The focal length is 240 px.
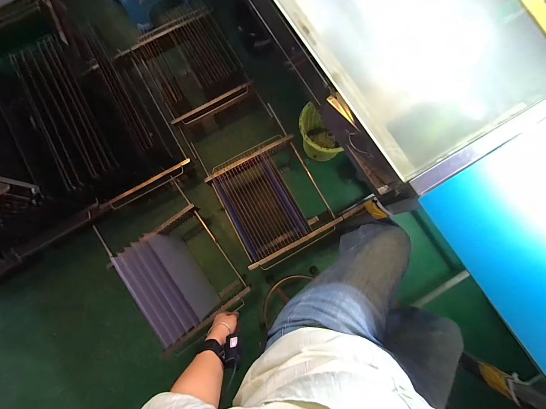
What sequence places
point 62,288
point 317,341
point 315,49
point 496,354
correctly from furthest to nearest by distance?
point 62,288
point 496,354
point 315,49
point 317,341

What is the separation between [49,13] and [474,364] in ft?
6.723

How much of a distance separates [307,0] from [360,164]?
38.5 centimetres

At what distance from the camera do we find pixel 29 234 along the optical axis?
3.069 feet

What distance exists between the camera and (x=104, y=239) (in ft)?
3.374

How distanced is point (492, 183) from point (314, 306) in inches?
34.63

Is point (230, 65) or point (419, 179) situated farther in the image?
point (230, 65)

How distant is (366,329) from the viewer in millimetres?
481

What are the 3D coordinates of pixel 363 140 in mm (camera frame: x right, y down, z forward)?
(204, -145, 539)

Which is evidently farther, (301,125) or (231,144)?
(231,144)

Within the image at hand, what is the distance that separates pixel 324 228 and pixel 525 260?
785mm

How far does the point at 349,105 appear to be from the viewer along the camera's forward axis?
0.479 metres

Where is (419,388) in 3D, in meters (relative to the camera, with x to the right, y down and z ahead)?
(0.293, 0.368, 0.476)

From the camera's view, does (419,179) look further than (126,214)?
No

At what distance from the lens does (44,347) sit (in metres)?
1.184

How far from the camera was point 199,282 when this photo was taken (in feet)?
3.400

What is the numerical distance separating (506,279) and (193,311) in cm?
127.8

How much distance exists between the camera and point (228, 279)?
116.2cm

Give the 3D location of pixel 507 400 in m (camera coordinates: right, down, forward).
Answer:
(0.542, 0.455, 0.550)

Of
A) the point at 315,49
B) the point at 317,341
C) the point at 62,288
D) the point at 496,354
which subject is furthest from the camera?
the point at 62,288

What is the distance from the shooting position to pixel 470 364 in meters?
0.634

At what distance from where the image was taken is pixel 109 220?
104.4 cm

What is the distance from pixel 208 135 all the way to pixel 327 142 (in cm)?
63.6
